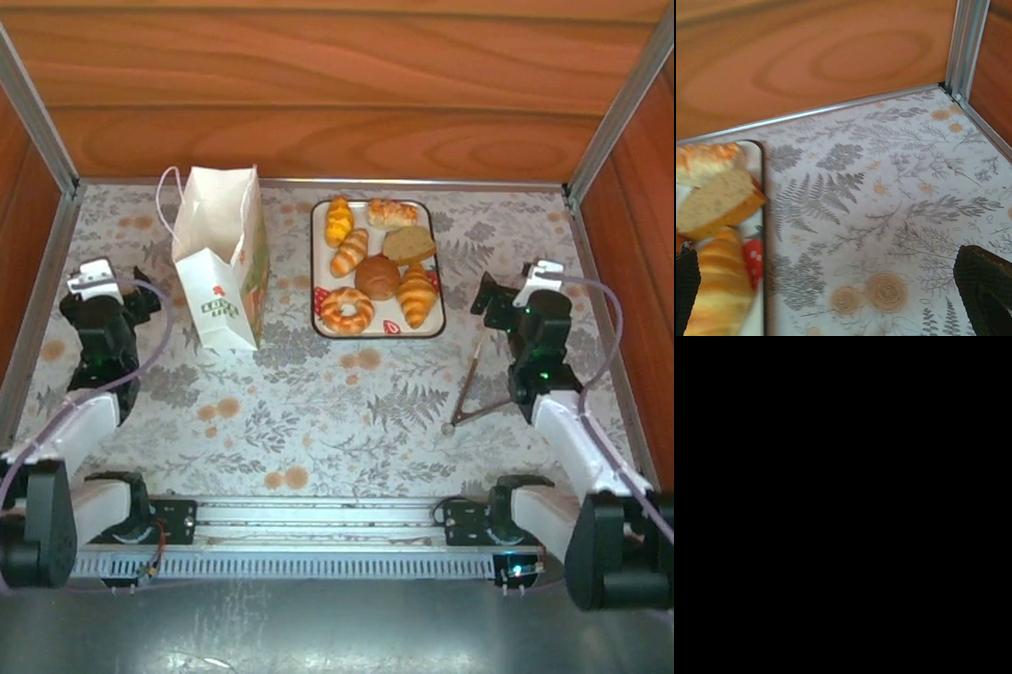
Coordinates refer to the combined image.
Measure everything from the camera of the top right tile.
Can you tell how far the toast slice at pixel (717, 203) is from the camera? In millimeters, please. approximately 339 millimeters
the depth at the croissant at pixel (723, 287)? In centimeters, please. approximately 24.5 centimeters
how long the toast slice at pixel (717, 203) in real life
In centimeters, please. approximately 11.0 centimeters
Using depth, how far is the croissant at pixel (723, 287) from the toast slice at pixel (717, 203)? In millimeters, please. approximately 122 millimeters
